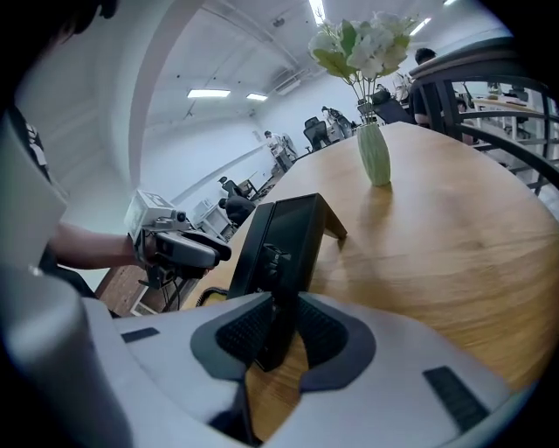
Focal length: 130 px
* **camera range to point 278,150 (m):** 4.00
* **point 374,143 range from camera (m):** 0.18
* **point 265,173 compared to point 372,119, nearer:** point 372,119
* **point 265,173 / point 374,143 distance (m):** 5.11
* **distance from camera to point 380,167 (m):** 0.21
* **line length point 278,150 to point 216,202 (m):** 2.62
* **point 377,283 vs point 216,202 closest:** point 377,283
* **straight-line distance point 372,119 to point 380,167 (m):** 4.23
